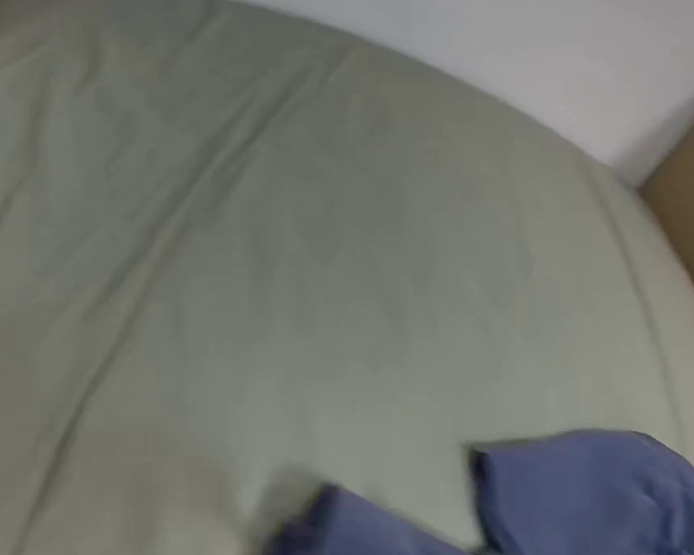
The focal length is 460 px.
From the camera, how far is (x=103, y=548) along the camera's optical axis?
0.138 m

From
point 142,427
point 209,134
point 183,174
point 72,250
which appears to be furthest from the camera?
point 209,134

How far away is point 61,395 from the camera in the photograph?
0.176 m

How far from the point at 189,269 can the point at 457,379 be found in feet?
0.589

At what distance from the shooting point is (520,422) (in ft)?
0.933

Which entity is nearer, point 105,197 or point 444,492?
point 444,492

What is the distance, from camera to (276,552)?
16.6cm

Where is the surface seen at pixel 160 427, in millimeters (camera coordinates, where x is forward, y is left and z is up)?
(186, 84, -66)

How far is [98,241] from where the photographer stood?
249 mm

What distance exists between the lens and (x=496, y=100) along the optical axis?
2.989 ft

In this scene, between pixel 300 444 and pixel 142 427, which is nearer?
pixel 142 427

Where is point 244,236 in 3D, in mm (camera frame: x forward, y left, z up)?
(297, 66, 28)

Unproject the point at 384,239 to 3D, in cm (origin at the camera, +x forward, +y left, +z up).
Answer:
(35.6, -2.9, 3.0)

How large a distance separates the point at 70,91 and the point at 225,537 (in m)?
0.417

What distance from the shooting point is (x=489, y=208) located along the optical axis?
48.4cm

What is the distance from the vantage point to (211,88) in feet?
1.468

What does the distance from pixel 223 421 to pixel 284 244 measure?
140 millimetres

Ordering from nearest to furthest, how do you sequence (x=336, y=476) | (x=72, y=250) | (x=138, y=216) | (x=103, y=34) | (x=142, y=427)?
(x=142, y=427) < (x=336, y=476) < (x=72, y=250) < (x=138, y=216) < (x=103, y=34)

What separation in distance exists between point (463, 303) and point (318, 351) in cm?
13.9

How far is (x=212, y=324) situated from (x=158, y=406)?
0.193ft

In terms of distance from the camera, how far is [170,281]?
248mm

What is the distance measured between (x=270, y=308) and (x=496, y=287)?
0.682ft

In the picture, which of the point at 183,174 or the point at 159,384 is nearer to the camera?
the point at 159,384
